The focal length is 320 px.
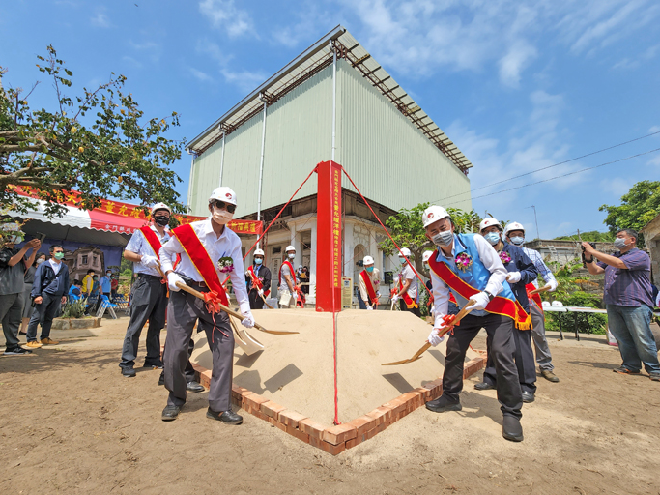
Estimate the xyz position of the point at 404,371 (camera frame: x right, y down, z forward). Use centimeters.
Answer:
(78, 129, 332)

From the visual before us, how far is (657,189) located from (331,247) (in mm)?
32330

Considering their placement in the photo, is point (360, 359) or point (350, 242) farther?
point (350, 242)

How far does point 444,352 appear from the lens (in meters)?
4.25

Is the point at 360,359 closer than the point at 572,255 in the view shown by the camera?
Yes

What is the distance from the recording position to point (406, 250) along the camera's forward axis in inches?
319

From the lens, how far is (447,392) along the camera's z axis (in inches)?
116

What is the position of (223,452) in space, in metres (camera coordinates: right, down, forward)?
(-0.69, 1.34, 2.07)

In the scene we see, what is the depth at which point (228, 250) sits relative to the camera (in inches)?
116

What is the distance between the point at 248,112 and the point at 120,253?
9.57m

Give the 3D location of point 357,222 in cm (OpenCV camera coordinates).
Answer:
(124, -113, 1459)

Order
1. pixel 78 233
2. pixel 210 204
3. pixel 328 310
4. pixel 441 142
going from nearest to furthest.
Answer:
pixel 210 204 → pixel 328 310 → pixel 78 233 → pixel 441 142

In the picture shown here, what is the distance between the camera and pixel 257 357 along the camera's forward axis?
11.3 ft

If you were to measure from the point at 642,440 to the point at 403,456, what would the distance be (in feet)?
6.12

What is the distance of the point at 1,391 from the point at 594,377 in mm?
6739

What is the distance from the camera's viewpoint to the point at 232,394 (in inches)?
117

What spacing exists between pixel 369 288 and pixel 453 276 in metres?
4.91

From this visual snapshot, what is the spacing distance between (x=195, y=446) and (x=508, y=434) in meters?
2.23

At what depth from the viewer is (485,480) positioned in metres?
1.85

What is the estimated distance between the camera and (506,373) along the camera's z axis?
2515 mm

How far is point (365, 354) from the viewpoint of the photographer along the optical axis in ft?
10.6

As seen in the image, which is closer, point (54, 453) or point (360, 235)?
point (54, 453)

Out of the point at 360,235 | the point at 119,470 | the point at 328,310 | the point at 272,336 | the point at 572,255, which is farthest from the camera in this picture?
the point at 572,255
